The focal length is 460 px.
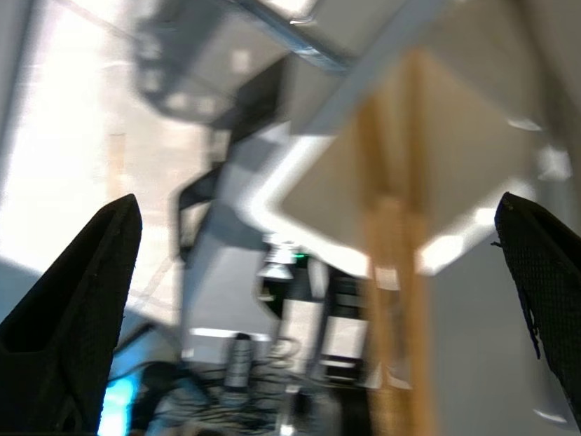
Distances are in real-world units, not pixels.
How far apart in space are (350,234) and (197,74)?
66.7 centimetres

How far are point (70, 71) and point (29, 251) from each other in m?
0.522

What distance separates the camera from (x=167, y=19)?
0.708m

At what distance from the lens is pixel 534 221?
0.105m

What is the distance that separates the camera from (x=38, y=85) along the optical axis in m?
0.792

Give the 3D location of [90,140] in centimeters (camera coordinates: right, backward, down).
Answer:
(-38.5, -86.4, -14.7)

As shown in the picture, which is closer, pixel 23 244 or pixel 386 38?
pixel 386 38

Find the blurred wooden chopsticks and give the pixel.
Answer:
(396,293)

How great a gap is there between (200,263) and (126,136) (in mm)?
309

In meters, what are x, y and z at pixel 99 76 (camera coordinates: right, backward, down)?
(-0.327, -0.776, -0.241)

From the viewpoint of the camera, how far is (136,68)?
2.509 ft

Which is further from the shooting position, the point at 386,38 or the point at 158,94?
the point at 158,94

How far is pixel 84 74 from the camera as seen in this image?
775 millimetres

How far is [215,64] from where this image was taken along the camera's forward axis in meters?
0.756

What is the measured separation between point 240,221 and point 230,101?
10.43 inches

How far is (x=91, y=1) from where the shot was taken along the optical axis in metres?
0.692

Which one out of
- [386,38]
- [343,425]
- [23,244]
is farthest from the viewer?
[23,244]

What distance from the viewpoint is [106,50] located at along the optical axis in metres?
0.746
